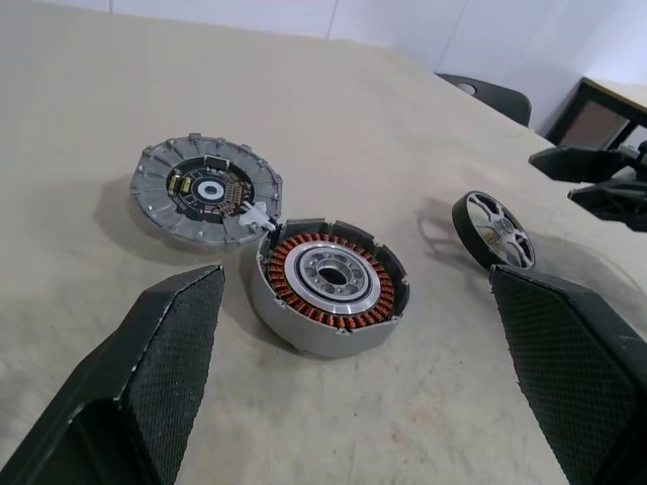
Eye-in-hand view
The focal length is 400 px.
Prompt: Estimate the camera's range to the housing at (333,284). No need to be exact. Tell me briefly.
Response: From where the picture was taken, the housing at (333,284) is about 0.22 m away.

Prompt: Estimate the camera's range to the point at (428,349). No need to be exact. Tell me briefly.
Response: From where the picture was taken, the point at (428,349) is about 0.24 m away.

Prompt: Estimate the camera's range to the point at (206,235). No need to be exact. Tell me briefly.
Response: From where the picture was taken, the point at (206,235) is about 0.20 m away.

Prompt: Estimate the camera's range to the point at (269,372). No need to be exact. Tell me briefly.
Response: From where the picture was taken, the point at (269,372) is about 0.20 m away.

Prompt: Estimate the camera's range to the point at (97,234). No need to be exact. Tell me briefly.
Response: From where the picture was taken, the point at (97,234) is about 0.23 m away.

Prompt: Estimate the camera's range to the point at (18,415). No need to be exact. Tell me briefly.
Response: From where the picture was taken, the point at (18,415) is about 0.15 m away.

